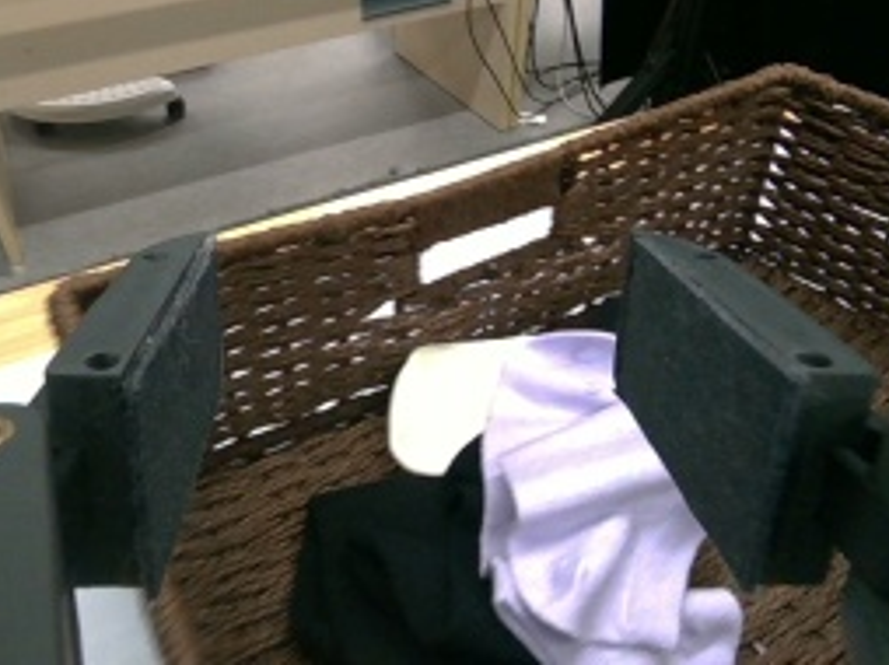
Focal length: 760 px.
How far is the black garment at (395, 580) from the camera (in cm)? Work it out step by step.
Actual span ≈ 7.3 cm
Endpoints: (291, 607), (477, 559)
Span in the image = √((477 − 291)² + (607 − 559)²) = 192 px
Distance from the camera = focal length × actual span ÷ span in the image = 760 × 7.3 ÷ 192 = 28.9 cm
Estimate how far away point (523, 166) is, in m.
0.34
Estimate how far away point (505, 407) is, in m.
0.33
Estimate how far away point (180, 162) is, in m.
1.82
